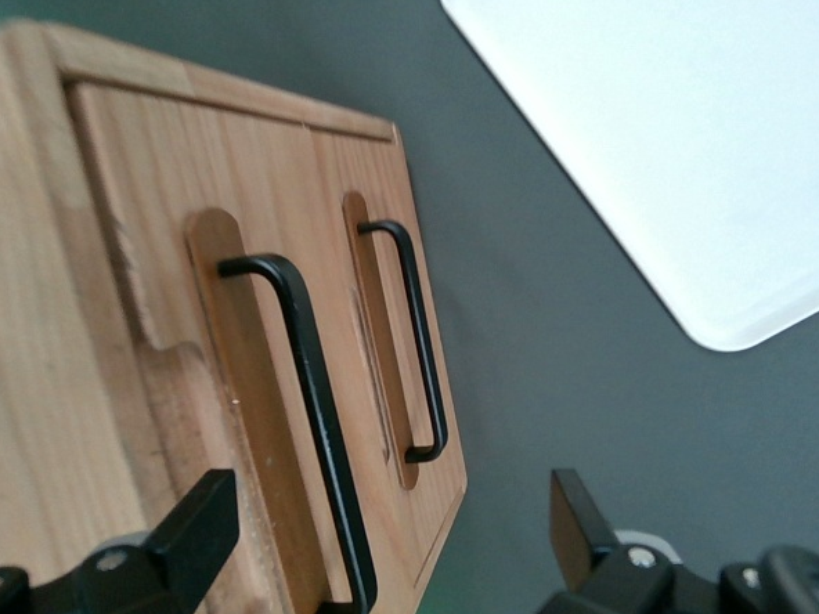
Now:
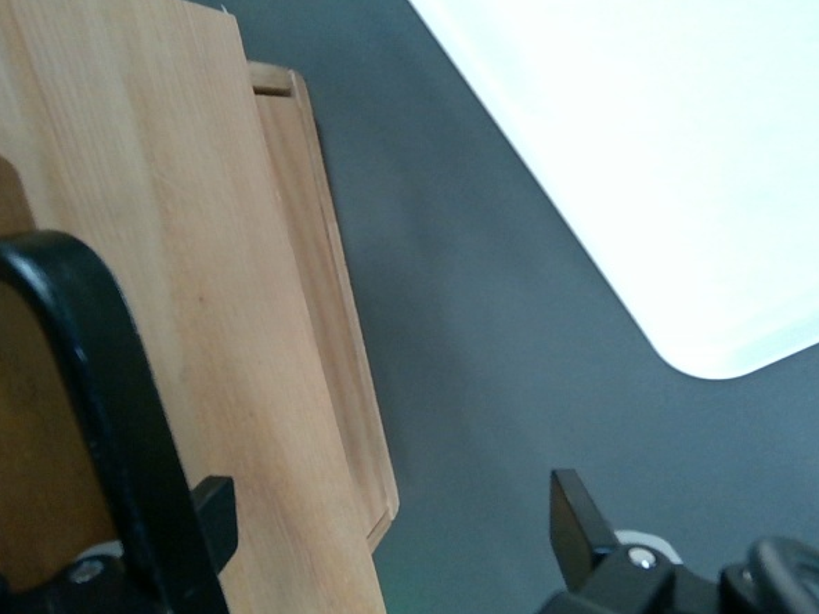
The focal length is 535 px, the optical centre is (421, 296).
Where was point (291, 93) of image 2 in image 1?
[392, 141]
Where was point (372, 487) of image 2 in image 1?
[451, 462]
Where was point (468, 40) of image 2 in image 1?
[536, 105]
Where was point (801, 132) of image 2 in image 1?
[781, 172]
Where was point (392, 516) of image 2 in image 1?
[463, 491]
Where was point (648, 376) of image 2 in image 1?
[676, 355]
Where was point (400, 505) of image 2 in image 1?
[468, 482]
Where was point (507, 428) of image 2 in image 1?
[562, 405]
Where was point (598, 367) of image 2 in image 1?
[637, 350]
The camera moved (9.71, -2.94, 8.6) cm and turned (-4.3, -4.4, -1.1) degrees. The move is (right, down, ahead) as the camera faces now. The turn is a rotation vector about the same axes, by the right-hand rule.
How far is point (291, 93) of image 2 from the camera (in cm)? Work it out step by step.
In image 1: (392, 141)
Lens distortion: small
With the camera's turn undone = (392, 141) rotated by (4.3, 4.4, 1.1) degrees = (436, 96)
Disparity in x = 436 - 291 = 145 px
Pixels from centre = 436 - 421 = 15 px
Depth = (focal length * move right - pixels from centre * move ahead) / disparity = (535 * 9.71 - 15 * 8.6) / 145 = (5194.85 - 129) / 145 = 5065.85 / 145 = 34.9 cm
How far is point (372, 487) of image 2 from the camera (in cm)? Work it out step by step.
In image 1: (451, 462)
Lens distortion: small
With the camera's turn undone = (451, 462) rotated by (4.3, 4.4, 1.1) degrees = (489, 421)
Disparity in x = 489 - 372 = 117 px
Pixels from centre = 489 - 421 = 68 px
Depth = (focal length * move right - pixels from centre * move ahead) / disparity = (535 * 9.71 - 68 * 8.6) / 117 = (5194.85 - 584.8) / 117 = 4610.05 / 117 = 39.4 cm
